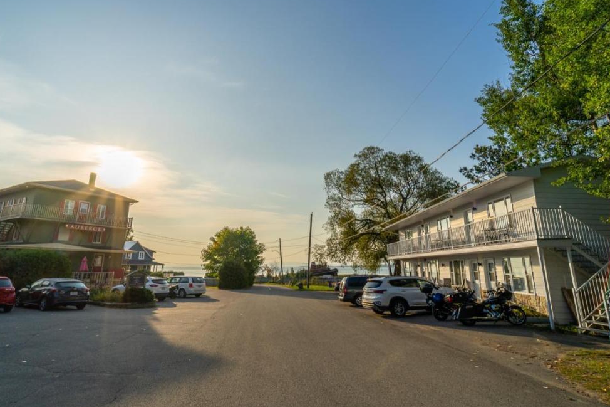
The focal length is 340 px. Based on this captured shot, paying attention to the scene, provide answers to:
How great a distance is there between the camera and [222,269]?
46851mm

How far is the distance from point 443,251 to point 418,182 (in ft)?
56.2

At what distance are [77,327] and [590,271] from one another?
19510 mm

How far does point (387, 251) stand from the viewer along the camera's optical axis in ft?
112

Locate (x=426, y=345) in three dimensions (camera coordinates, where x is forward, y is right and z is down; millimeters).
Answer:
(9705, 3350, 3895)

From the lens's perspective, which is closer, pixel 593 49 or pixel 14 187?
pixel 593 49

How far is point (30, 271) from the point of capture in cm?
2046

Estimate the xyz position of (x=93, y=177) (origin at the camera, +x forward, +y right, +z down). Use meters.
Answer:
(35.77, -22.68, -2.85)

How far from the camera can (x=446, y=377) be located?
6.73 meters

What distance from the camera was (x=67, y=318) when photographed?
1338 centimetres

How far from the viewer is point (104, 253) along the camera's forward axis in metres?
31.4

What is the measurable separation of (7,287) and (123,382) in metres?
13.3

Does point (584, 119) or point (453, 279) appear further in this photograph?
point (453, 279)

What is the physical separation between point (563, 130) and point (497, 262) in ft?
25.3

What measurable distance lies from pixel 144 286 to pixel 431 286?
60.9 ft

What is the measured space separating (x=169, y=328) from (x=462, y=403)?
9.70 m

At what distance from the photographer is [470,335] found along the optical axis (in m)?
11.4

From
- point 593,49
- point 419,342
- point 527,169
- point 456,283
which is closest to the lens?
point 419,342

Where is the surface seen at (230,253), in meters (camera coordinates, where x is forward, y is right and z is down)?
(66.07, -14.60, 9.60)

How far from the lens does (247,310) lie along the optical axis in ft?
59.3

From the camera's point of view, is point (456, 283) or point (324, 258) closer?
point (456, 283)

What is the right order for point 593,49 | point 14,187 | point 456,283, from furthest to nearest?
point 14,187 → point 456,283 → point 593,49

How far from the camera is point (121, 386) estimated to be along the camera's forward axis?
18.9 feet
